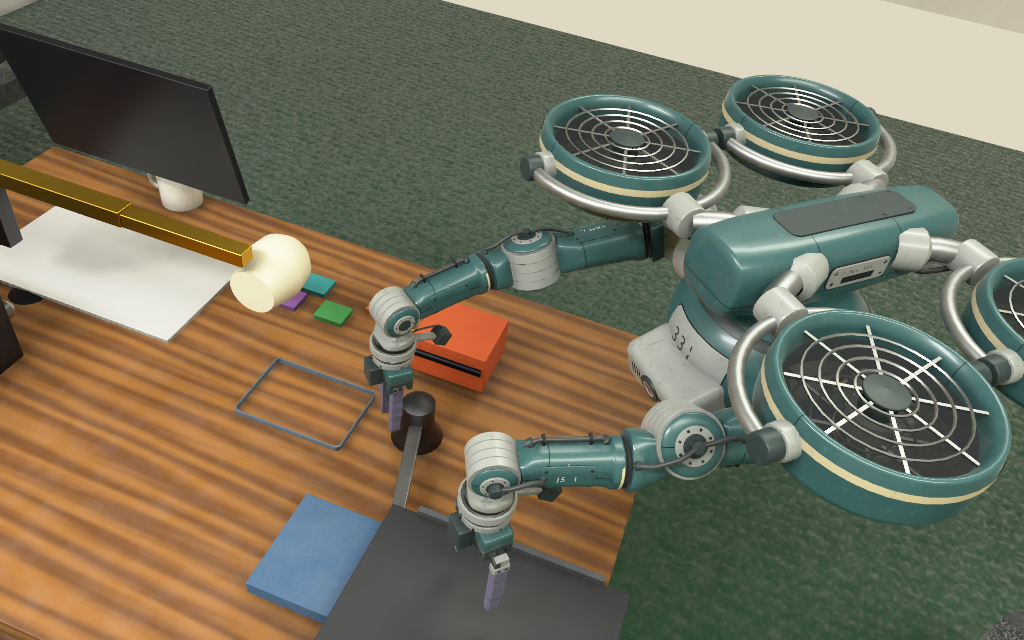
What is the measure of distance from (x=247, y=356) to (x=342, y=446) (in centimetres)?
27.6

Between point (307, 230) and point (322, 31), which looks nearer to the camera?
point (307, 230)

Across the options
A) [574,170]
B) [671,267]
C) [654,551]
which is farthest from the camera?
[671,267]

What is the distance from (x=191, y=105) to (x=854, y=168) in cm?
108.0

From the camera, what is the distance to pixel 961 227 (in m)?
3.659

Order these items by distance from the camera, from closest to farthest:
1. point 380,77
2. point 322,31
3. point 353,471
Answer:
point 353,471 → point 380,77 → point 322,31

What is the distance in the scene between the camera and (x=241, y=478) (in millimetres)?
1296

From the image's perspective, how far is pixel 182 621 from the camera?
1.115m

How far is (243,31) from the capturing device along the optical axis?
13.995 feet

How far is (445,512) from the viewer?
1293 millimetres

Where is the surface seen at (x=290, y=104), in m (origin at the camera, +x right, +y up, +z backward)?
(-1.018, 0.990, -3.767)

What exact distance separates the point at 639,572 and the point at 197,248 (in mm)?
1444

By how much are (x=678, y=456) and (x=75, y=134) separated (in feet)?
4.491

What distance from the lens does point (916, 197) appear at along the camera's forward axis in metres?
1.085

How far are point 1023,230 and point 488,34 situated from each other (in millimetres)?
2863

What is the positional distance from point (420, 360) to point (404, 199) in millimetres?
1948

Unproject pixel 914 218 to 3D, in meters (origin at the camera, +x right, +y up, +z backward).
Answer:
(0.516, 0.130, -1.051)

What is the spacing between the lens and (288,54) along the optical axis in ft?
13.560

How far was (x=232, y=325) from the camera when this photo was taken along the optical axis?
1.544m

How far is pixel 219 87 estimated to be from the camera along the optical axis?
380.6 cm

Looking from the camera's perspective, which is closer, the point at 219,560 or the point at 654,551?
the point at 219,560

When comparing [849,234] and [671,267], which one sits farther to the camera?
[671,267]

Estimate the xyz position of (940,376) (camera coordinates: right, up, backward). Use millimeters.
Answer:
(458, -60, -877)
